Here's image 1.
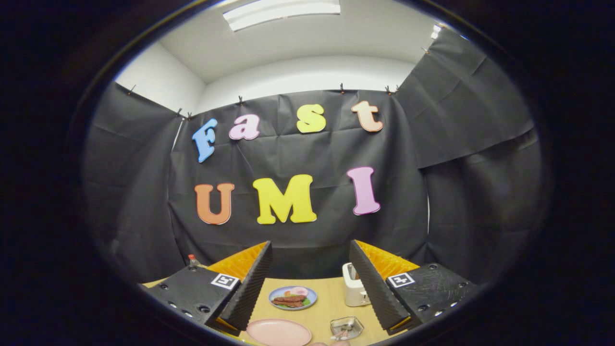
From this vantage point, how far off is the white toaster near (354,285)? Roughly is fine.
346 millimetres.
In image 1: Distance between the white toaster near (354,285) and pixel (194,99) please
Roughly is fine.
2343 millimetres.
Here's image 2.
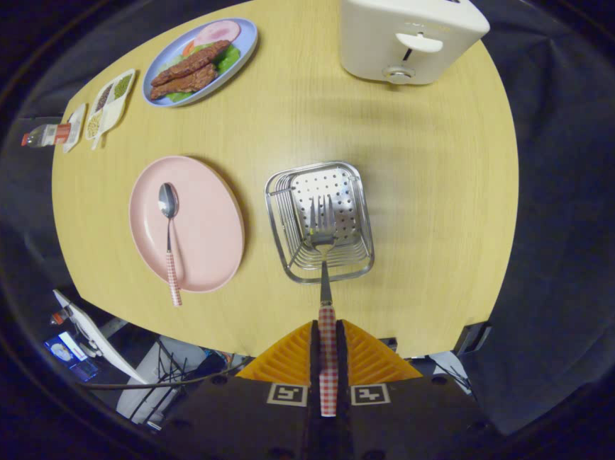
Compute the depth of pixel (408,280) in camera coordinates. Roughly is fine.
287 millimetres.
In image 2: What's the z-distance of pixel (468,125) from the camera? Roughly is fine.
217 millimetres.
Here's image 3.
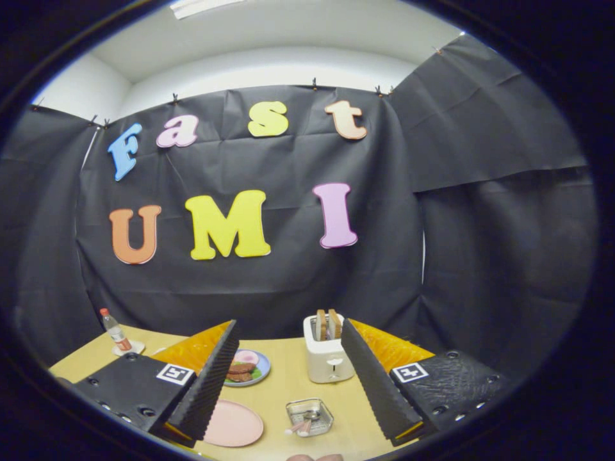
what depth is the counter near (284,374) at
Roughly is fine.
448 millimetres.
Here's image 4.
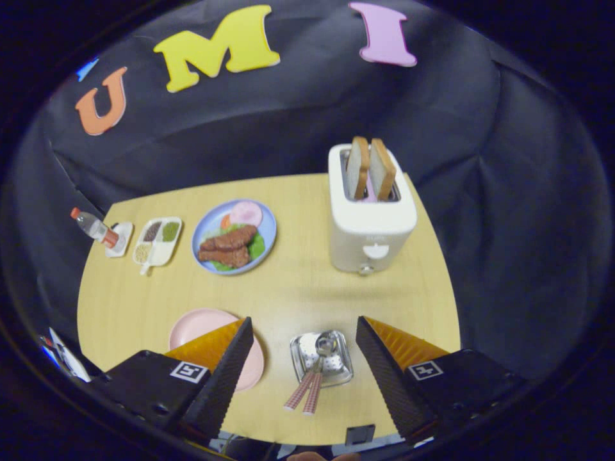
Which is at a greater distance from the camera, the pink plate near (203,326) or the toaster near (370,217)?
The pink plate.
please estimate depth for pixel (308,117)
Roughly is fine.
483 millimetres.
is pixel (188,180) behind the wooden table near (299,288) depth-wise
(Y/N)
Y.
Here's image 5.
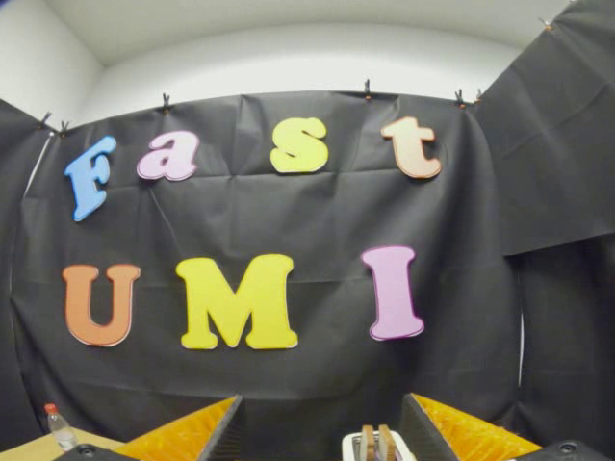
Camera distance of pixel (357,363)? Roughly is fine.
759 millimetres.
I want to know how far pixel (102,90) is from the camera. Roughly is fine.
1336 millimetres.
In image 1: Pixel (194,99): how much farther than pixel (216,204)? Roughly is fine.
417 millimetres.
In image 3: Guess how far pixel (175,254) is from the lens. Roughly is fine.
740 millimetres.
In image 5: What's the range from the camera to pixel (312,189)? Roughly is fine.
952 millimetres.
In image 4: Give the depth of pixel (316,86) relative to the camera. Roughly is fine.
396 millimetres.
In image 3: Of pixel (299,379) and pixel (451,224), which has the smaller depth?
Pixel (299,379).
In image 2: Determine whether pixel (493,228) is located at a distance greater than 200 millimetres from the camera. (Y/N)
Y.
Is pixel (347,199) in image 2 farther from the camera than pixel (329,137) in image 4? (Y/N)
N.
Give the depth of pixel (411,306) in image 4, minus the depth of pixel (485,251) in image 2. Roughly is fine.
63 millimetres.
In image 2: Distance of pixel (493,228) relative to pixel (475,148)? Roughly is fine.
138 millimetres.
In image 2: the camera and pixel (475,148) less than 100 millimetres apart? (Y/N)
N.
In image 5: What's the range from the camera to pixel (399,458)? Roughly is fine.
373 millimetres.
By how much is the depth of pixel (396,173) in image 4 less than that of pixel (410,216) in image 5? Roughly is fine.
646 millimetres.
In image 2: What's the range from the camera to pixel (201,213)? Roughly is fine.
287 millimetres.
